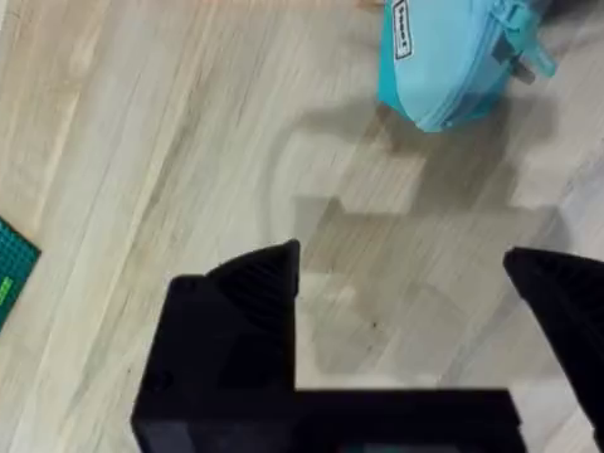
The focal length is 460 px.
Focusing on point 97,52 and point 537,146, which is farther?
point 97,52

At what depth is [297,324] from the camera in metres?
0.372

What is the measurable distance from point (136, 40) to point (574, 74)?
31.7cm

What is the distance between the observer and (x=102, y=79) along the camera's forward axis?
37.7cm

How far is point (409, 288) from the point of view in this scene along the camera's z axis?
0.345 m

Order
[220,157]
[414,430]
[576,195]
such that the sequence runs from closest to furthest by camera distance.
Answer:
[414,430], [576,195], [220,157]

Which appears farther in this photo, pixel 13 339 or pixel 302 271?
pixel 13 339

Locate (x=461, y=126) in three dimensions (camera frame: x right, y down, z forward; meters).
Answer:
(0.110, -0.069, 0.318)

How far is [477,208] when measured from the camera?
324 millimetres

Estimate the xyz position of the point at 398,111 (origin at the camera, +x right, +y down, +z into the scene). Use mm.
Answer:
(68, -81, 325)

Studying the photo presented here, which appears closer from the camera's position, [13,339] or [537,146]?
[537,146]

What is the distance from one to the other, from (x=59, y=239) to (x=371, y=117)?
297mm

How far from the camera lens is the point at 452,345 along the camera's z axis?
34.5 centimetres

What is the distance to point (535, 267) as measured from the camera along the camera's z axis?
182 mm

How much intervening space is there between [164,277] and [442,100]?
267 mm

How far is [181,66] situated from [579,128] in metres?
0.287

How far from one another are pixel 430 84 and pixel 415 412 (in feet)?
0.680

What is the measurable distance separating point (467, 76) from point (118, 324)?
0.349m

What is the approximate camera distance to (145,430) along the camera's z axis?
0.115m

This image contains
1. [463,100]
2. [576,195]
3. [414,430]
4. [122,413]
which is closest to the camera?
[414,430]

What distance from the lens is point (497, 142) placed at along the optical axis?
314 mm

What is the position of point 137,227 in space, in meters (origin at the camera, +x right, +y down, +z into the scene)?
(-0.141, 0.001, 0.393)

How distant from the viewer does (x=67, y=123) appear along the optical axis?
1.287ft
